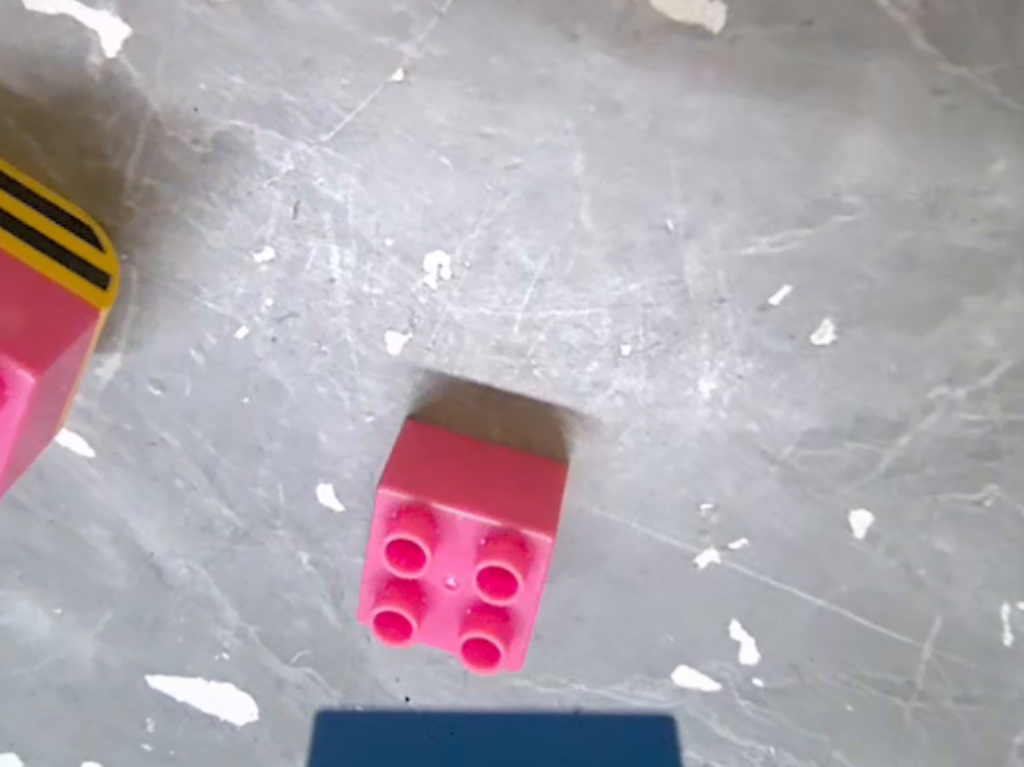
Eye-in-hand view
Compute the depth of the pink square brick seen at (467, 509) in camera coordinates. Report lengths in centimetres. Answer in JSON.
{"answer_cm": 17.8}
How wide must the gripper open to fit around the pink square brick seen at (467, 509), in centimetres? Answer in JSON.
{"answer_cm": 3.1}
